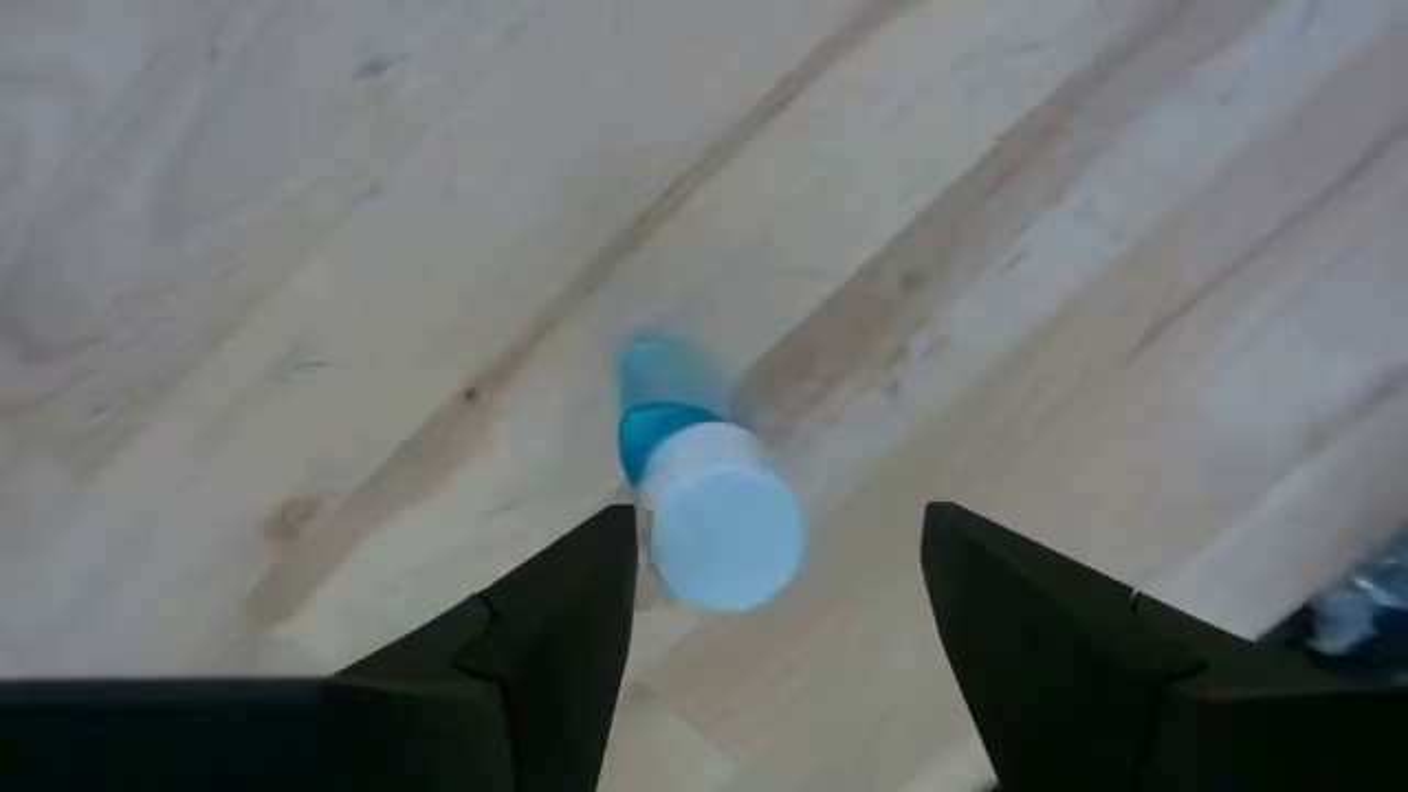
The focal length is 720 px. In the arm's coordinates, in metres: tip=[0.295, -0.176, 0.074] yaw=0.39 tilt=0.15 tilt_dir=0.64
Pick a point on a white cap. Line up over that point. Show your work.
White cap: pixel (731, 526)
Going straight down, the gripper lands at: (775, 527)
Error right in the image ≈ -0.008 m
Error up in the image ≈ 0.006 m
Image right, in the arm's axes = (cos(yaw), sin(yaw)) = (cos(0.39), sin(0.39)) = (0.925, 0.380)
Image up, in the arm's axes = (-sin(yaw), cos(yaw)) = (-0.380, 0.925)
Move = error right × image right + error up × image up = -0.008 × (0.925, 0.380) + 0.006 × (-0.380, 0.925) = (-0.010, 0.003) m
Target = tip + move = (0.295, -0.176) + (-0.010, 0.003) = (0.285, -0.173) m
Length of the move = √((-0.010)² + 0.003²) = 0.010 m
Lined up to begin with (within 0.02 m)? 0.010 < 0.02, so yes
